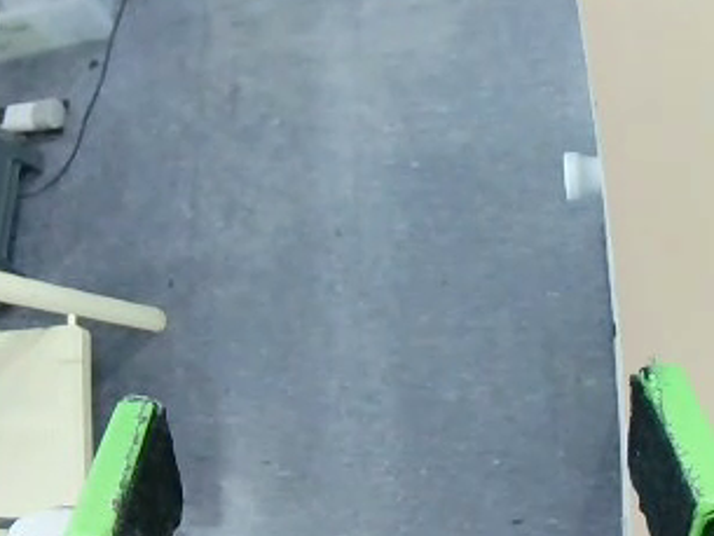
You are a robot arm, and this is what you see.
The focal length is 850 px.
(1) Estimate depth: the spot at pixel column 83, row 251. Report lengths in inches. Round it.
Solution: Depth: 60 in.
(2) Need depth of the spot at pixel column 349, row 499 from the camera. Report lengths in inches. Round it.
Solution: Approximately 51 in.
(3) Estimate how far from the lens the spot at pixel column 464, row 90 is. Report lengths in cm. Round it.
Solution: I'd estimate 141 cm.
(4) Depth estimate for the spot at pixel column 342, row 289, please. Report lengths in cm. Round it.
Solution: Somewhere near 138 cm.
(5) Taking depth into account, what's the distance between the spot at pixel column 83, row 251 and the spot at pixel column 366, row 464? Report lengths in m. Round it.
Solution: About 0.65 m, straight-line.
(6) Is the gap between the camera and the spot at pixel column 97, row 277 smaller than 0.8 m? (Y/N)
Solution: N
